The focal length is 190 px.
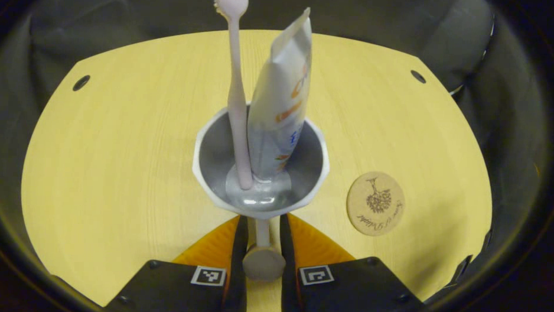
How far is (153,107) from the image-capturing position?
0.764 feet

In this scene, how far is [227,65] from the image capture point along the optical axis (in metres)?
0.279

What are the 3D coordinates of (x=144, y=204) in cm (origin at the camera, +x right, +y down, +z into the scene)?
(-15.8, 7.1, 18.2)

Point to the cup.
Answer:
[266, 197]

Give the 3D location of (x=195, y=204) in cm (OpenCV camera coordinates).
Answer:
(-9.0, 6.4, 19.3)

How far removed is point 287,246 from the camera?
10.5cm

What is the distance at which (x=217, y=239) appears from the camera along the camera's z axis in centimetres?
10.8

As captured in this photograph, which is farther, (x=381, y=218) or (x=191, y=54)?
(x=191, y=54)

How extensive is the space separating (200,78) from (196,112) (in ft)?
0.265

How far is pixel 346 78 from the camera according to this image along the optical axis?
0.286 m

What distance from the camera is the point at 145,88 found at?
0.809 feet

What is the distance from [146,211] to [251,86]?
0.783 feet

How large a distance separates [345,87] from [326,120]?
9.0 centimetres

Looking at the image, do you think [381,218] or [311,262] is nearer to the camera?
[311,262]

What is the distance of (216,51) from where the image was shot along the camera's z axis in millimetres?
296

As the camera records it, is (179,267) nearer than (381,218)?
Yes

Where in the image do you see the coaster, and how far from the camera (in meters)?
(375, 203), 0.215 meters

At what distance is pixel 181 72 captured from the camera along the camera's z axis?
0.265m

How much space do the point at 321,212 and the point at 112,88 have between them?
1.413 ft
